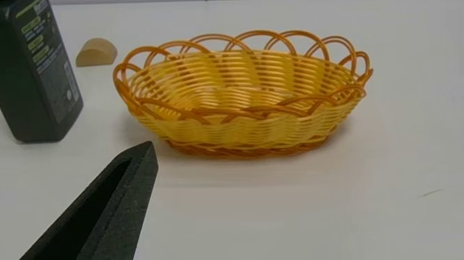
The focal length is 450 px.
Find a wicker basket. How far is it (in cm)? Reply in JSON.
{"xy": [242, 93], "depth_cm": 35.6}
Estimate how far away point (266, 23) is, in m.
0.547
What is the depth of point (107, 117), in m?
0.373
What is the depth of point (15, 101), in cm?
31.7
